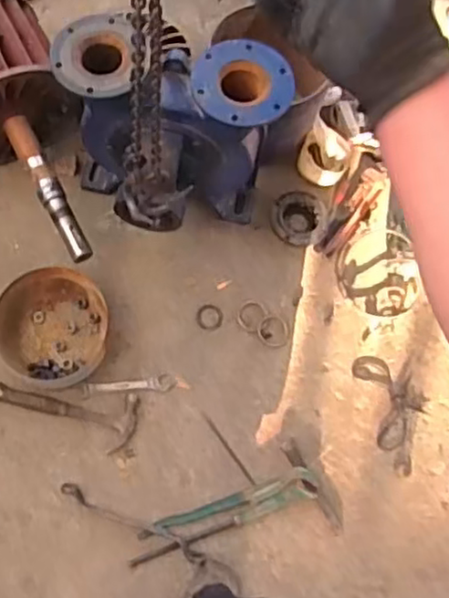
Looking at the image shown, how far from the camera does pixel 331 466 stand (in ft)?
5.054

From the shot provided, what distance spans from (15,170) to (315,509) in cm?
102.4

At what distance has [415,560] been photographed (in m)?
1.510

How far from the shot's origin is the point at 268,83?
1.263 m

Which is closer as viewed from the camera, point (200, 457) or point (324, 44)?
point (324, 44)

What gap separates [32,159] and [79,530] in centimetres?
78.1

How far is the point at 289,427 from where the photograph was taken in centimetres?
154.6

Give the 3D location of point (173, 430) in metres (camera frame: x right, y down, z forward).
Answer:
(-0.112, 0.279, 1.520)

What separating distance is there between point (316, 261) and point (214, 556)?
26.72 inches

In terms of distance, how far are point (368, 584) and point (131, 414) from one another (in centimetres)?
56.9

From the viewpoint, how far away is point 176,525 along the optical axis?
145.2 cm

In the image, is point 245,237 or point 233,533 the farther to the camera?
point 245,237

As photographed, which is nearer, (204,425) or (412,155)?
(412,155)

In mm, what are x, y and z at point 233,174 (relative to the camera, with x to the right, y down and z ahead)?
(20, -274, 1472)

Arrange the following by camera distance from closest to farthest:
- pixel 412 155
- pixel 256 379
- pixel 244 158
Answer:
pixel 412 155, pixel 244 158, pixel 256 379

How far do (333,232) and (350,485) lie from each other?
1.846ft

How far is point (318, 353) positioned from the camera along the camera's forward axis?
5.221ft

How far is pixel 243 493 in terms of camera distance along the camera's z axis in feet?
4.896

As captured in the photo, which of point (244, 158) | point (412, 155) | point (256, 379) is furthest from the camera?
point (256, 379)

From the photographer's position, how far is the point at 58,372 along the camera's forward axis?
1.505 meters

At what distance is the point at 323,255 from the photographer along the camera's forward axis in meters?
1.656

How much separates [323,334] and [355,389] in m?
0.136

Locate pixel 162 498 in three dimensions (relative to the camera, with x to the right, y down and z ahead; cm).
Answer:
(-13.0, 40.4, 147.0)
